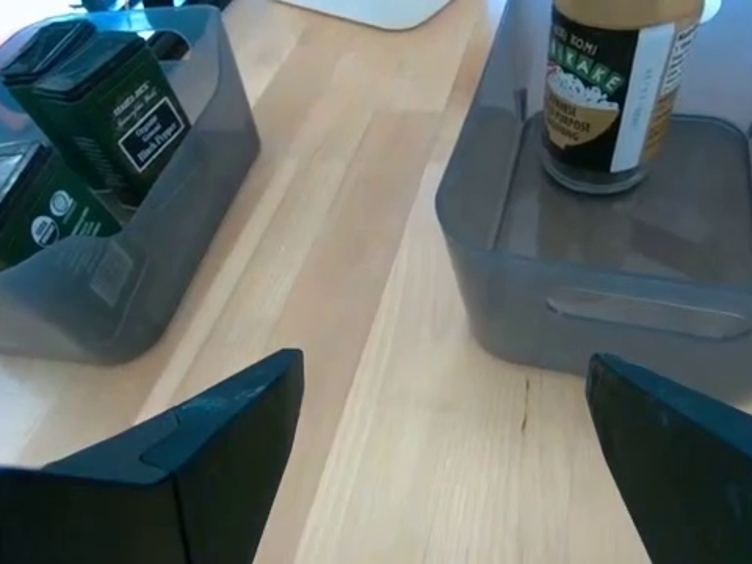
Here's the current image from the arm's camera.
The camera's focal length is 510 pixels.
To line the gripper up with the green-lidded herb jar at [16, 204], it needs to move 0.167 metres left.
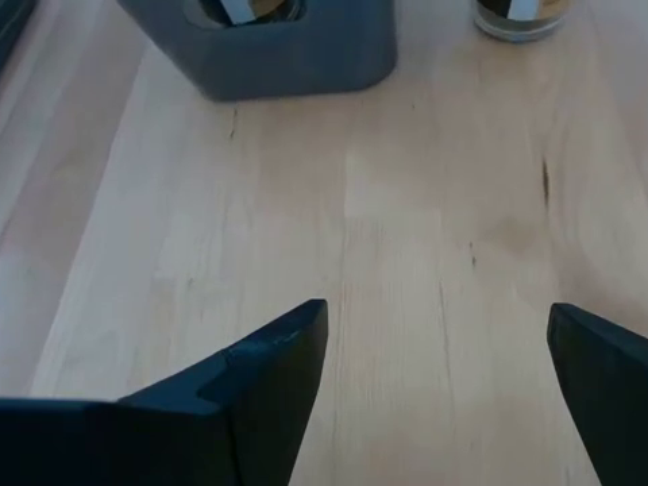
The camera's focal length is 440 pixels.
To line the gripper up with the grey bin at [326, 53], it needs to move 0.043 metres left.
